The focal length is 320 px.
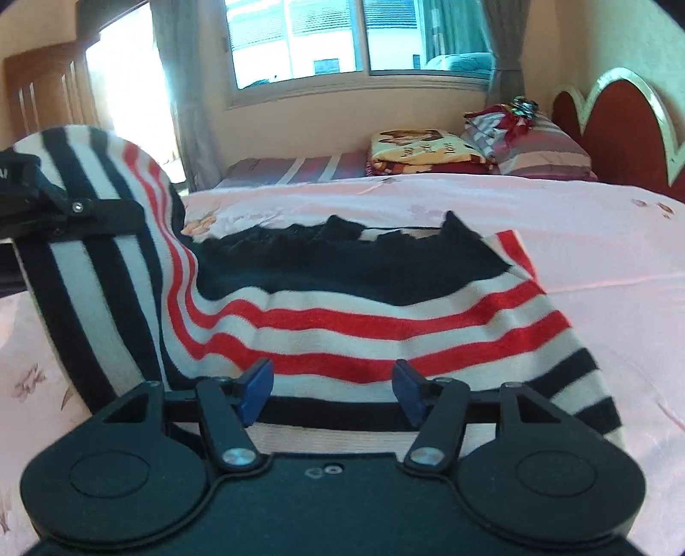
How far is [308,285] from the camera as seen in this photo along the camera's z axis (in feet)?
0.81

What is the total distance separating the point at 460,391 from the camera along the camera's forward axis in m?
0.09

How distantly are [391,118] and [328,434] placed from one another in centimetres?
179.3

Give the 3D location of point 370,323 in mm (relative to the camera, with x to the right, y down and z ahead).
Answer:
(22, 22, 208)

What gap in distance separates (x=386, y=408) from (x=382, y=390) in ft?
0.04

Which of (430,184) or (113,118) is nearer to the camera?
(430,184)

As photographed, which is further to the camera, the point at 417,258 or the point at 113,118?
the point at 113,118

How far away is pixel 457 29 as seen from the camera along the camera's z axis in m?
2.05

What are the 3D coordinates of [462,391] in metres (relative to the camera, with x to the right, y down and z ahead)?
(0.038, 0.030, 0.087)

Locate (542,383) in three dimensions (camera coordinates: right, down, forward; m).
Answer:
(0.115, 0.052, 0.146)

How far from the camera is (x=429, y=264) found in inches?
10.05

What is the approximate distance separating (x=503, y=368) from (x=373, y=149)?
4.468ft

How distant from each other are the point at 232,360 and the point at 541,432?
6.83 inches

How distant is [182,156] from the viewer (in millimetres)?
1721

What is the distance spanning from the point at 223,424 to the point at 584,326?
0.835 feet

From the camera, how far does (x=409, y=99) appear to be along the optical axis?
4.958ft

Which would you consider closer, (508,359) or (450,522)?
(450,522)

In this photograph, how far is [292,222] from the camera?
37.8 cm

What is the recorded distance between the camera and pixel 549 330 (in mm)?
165

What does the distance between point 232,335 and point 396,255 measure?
0.499 feet

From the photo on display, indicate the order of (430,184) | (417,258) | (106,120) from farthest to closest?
(106,120) → (430,184) → (417,258)

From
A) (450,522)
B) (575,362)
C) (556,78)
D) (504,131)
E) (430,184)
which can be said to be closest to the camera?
(450,522)

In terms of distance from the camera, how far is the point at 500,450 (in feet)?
0.18
